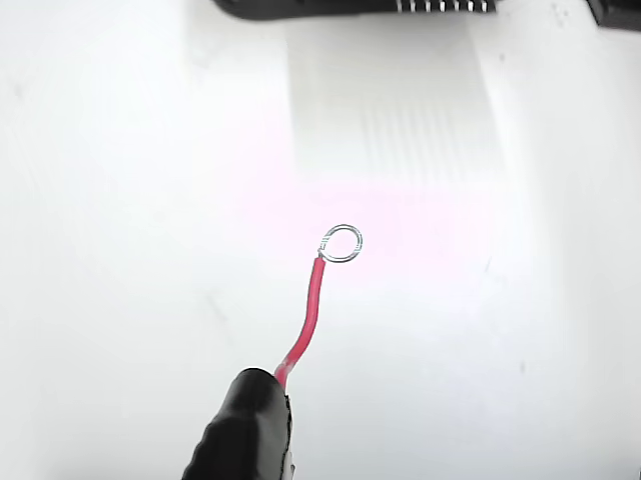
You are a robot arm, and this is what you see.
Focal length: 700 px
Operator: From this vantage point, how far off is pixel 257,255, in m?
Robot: 0.275
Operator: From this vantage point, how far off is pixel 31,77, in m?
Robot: 0.323
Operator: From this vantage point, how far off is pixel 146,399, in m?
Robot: 0.250
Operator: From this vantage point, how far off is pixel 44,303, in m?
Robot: 0.268
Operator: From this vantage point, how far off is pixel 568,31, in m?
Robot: 0.324
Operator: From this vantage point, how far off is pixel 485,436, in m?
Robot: 0.241
